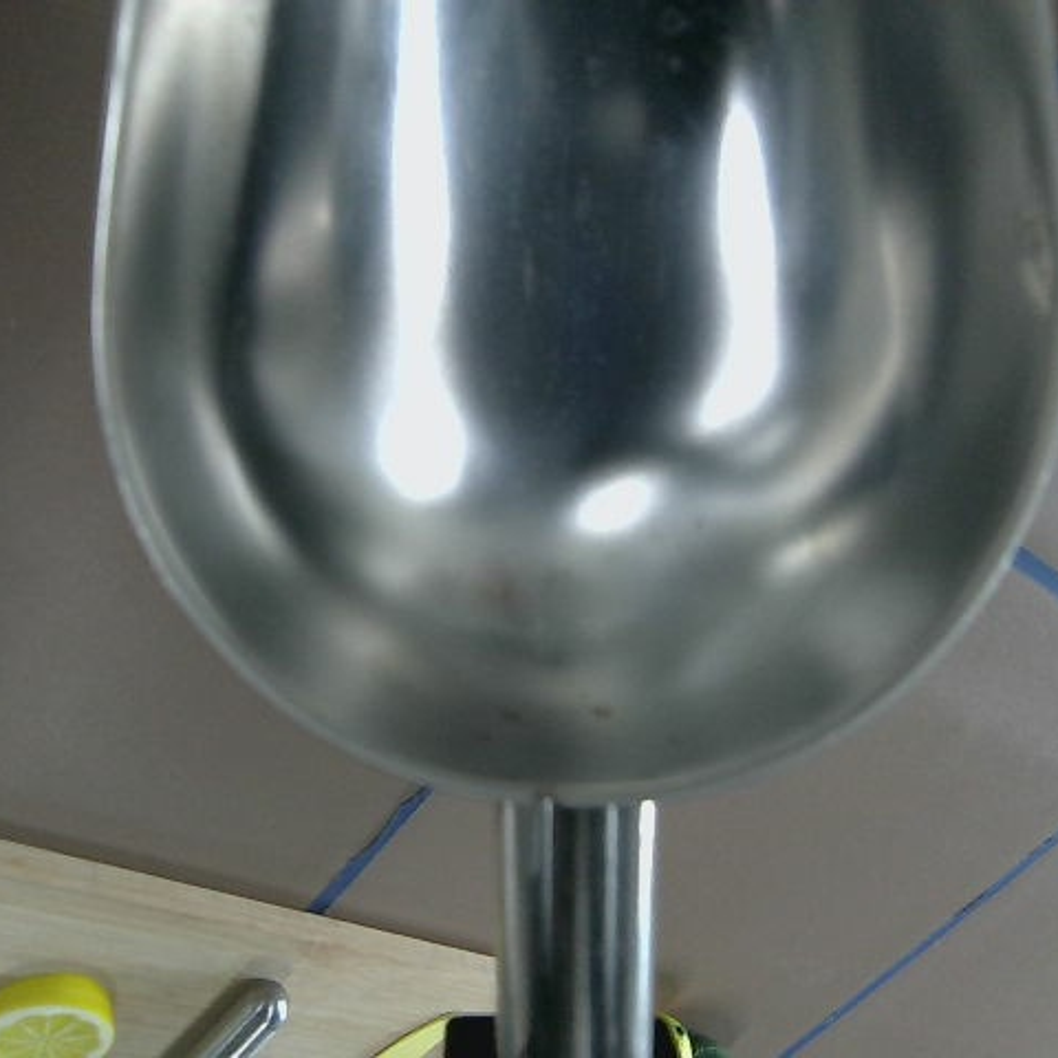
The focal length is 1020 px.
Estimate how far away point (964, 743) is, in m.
0.552
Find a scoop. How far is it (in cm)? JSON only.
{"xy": [580, 364], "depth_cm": 14.5}
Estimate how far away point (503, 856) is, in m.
0.110
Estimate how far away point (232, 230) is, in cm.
12.9
